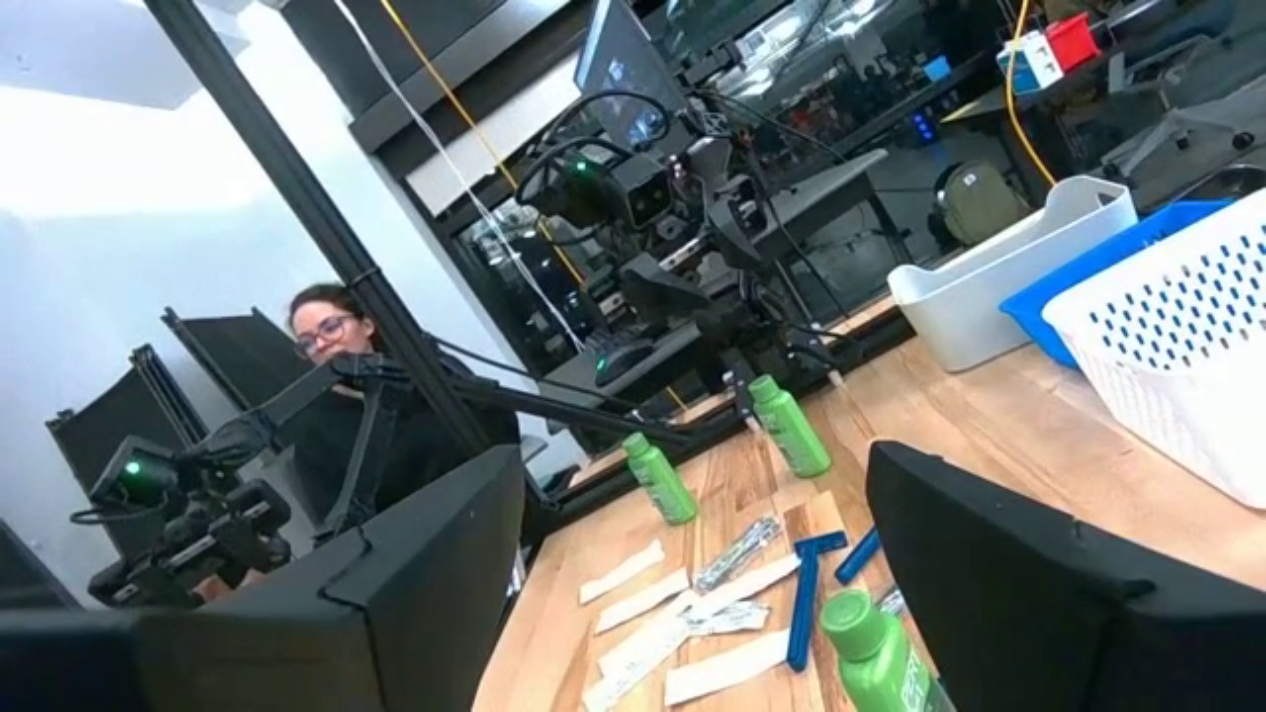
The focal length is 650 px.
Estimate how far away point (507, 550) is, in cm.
9.6
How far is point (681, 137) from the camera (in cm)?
78.2
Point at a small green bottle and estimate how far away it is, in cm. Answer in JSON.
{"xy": [780, 414], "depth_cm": 55.1}
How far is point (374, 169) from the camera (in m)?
3.463
